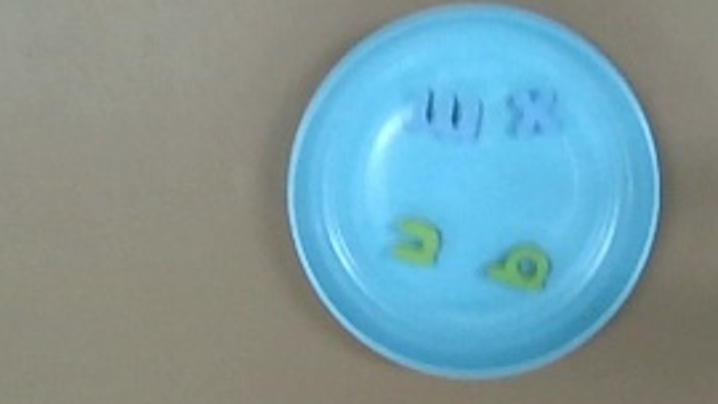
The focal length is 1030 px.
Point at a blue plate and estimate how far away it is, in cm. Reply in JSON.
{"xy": [474, 179], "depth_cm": 57.2}
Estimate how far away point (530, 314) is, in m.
0.573
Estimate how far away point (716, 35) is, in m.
0.581
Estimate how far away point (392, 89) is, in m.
0.564
